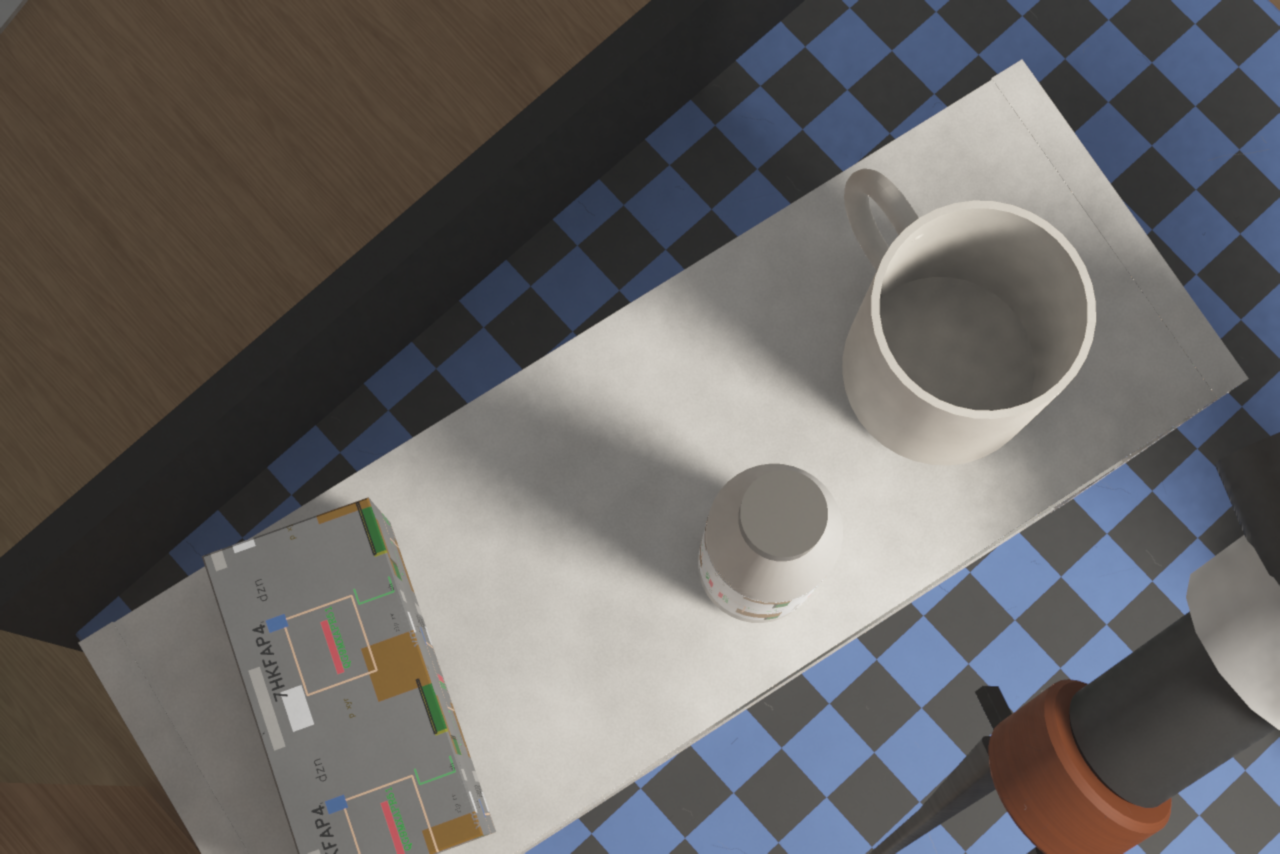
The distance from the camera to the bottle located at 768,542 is 67 centimetres.
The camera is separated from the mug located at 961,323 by 83 centimetres.
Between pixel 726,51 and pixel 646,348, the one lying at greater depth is pixel 726,51.
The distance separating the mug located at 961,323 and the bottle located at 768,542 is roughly 20 centimetres.
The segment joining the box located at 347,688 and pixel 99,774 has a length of 115 centimetres.
